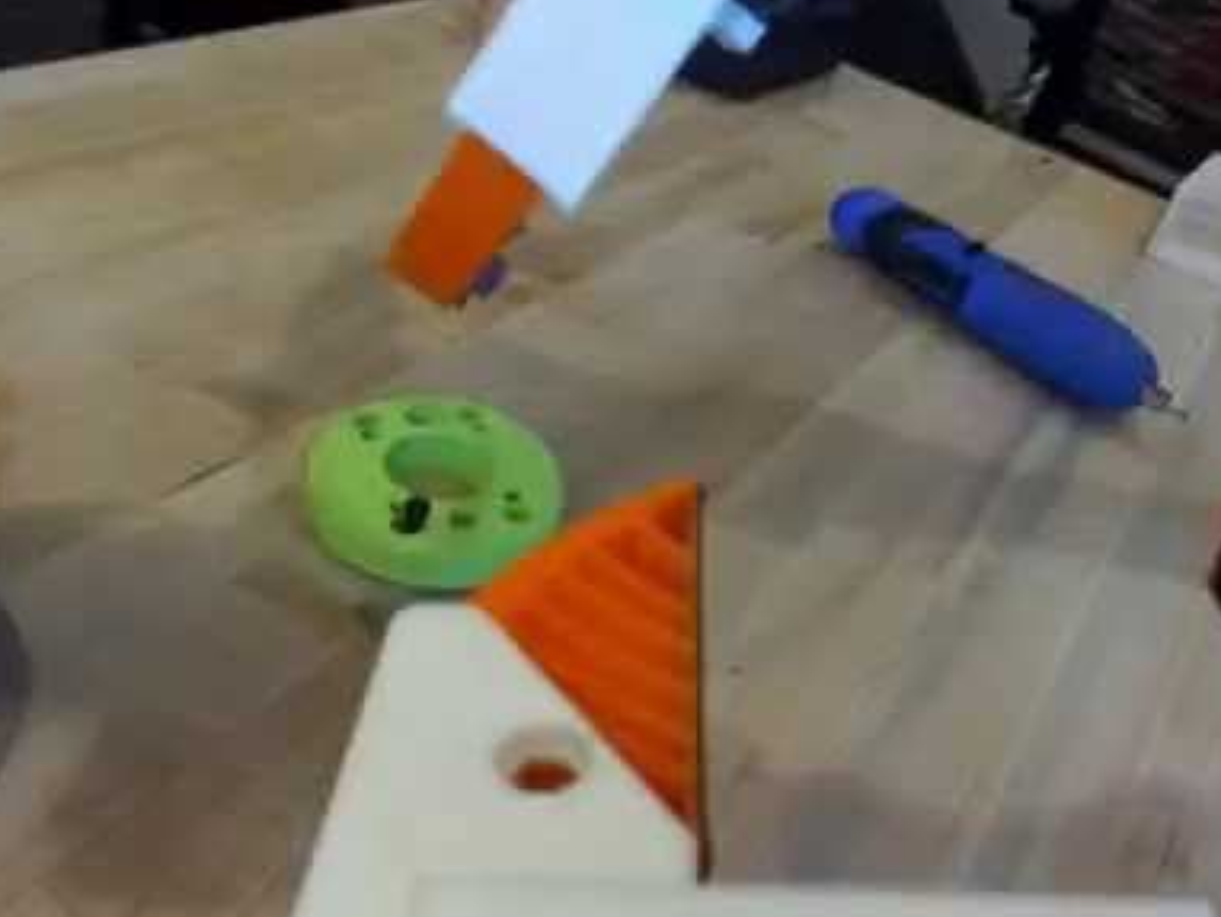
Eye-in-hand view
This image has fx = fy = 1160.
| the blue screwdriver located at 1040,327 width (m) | 0.045 |
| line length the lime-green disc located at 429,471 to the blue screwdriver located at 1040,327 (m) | 0.328 |
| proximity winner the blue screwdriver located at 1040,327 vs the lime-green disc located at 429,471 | lime-green disc |
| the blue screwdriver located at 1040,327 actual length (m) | 0.219 |
